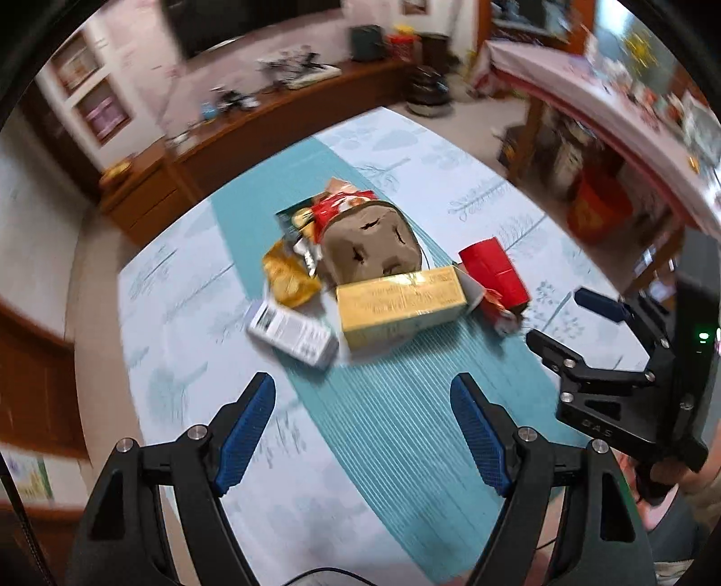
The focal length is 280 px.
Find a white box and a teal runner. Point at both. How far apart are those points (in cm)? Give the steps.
White box: pixel (293, 333), depth ≈ 26.0 cm
Teal runner: pixel (387, 405), depth ≈ 25.5 cm
Difference across the image ≈ 11.4 cm
Depth difference = 26.0 - 25.5 = 0.5 cm
Distance = √(difference across the image² + depth difference²) = √(11.4² + 0.5²) = 11.4 cm
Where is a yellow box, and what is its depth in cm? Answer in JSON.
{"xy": [400, 304], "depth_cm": 24.0}
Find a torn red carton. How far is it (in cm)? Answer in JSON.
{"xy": [493, 277], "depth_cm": 24.8}
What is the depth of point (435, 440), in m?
0.23
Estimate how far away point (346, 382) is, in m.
0.27
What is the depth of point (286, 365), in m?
0.28
